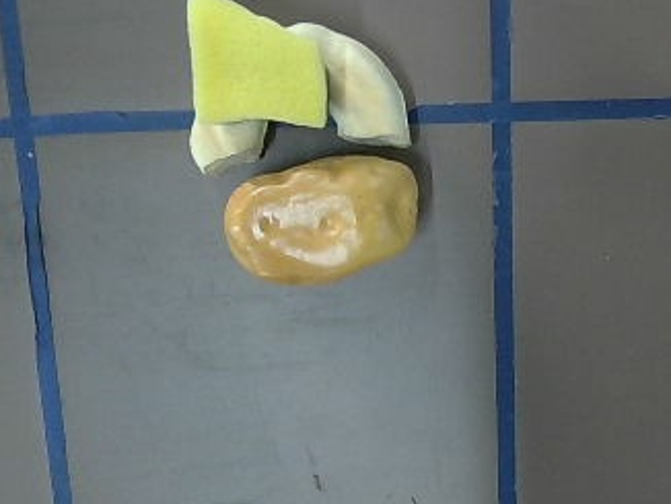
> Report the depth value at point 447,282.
0.486 m
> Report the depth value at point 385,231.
0.444 m
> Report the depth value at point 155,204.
0.502 m
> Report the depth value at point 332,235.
0.444 m
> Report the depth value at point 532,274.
0.480 m
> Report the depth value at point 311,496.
0.504 m
